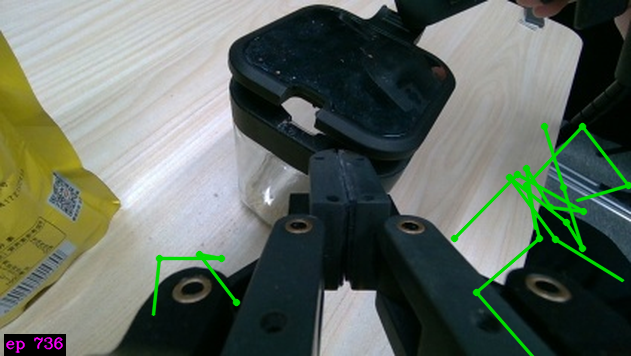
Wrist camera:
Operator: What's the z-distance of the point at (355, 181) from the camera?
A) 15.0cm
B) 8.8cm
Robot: B
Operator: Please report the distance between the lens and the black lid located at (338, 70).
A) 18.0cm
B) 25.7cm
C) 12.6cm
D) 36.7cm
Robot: C
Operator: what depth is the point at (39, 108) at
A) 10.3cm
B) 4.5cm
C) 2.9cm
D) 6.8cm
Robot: A
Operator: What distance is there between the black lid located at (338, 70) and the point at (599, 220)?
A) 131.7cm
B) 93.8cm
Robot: A
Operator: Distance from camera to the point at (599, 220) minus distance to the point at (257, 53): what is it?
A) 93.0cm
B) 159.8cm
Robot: A
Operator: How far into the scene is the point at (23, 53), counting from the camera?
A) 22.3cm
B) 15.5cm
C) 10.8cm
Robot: A
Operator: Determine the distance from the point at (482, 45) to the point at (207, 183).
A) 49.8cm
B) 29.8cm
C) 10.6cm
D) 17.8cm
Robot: B
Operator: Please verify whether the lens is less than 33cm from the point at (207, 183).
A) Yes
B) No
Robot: A
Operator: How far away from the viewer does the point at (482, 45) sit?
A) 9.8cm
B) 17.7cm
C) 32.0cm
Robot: C
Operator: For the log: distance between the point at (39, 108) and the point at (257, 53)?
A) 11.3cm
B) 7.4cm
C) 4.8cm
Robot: B
